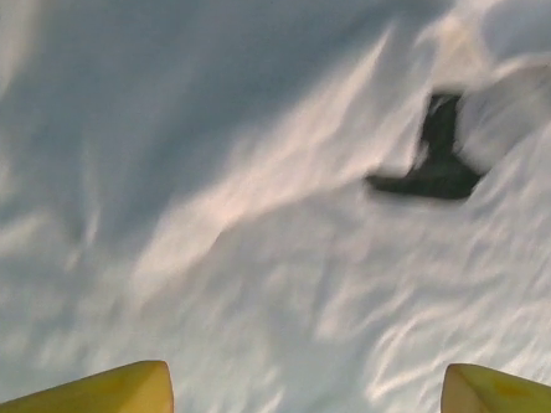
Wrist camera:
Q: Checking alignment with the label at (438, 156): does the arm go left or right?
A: Right
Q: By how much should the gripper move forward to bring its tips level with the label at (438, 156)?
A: Roughly 0.174 m
